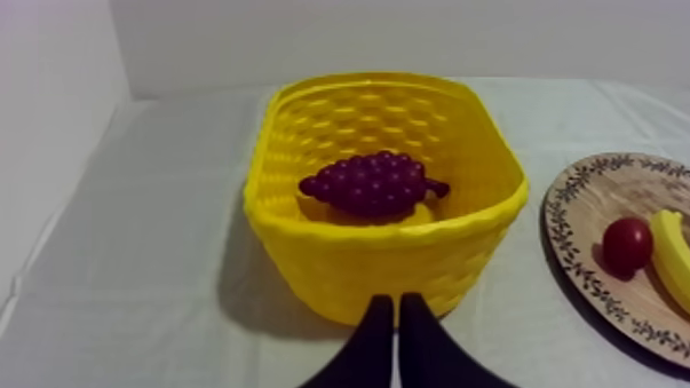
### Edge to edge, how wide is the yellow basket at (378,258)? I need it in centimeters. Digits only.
18.5

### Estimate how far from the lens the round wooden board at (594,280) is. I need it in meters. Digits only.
0.355

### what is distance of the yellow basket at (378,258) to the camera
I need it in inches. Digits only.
10.3

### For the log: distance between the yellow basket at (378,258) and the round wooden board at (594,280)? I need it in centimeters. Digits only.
21.2

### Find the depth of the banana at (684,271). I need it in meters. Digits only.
0.328

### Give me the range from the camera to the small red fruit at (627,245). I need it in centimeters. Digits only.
34.9

